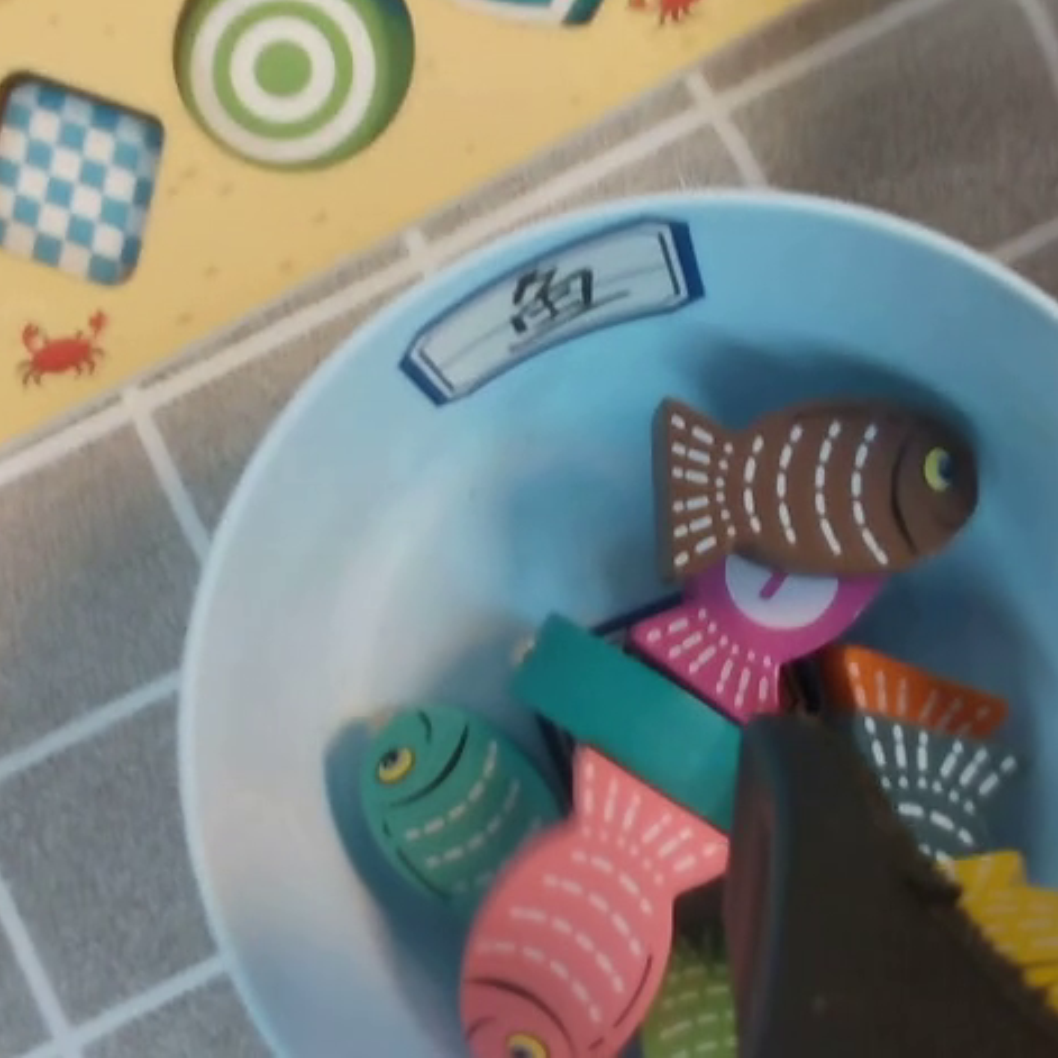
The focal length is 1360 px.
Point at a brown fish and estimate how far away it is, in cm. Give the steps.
Pixel: (821, 486)
Edge pixels: (654, 491), (976, 491)
Apparent size = 976 - 654 = 322 px
Physical size: about 4.0 cm
Distance from the camera = focal length * physical size / apparent size = 1360 * 4.0 / 322 = 16.9 cm
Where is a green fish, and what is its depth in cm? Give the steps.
Pixel: (439, 800)
Edge pixels: (385, 856), (504, 737)
Apparent size = sqrt((504 - 385)^2 + (856 - 737)^2) = 168 px
Physical size: about 2.2 cm
Distance from the camera = focal length * physical size / apparent size = 1360 * 2.2 / 168 = 17.8 cm
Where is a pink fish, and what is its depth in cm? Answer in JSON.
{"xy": [585, 913], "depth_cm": 16.6}
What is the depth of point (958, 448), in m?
0.172
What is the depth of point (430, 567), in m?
0.196
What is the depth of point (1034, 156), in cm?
20.2
